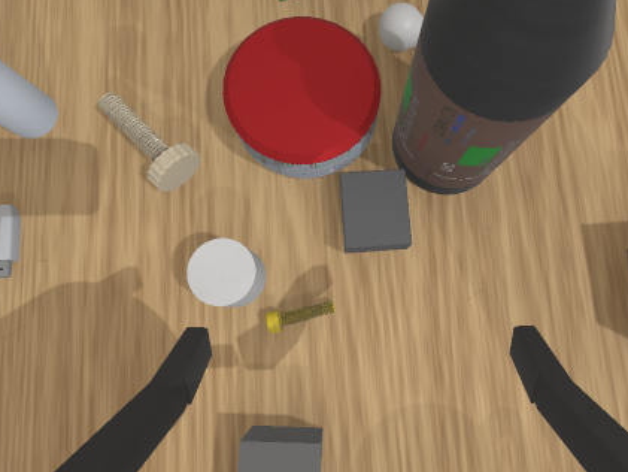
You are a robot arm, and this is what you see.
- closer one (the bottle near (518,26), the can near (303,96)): The bottle.
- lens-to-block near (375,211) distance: 10.0 in.
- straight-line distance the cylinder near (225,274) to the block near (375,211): 3.3 in.
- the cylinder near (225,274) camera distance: 9.5 in.
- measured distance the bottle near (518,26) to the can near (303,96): 5.3 in.
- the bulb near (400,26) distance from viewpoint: 10.5 in.
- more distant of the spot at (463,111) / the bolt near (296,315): The bolt near (296,315).
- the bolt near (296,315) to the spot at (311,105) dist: 4.4 in.
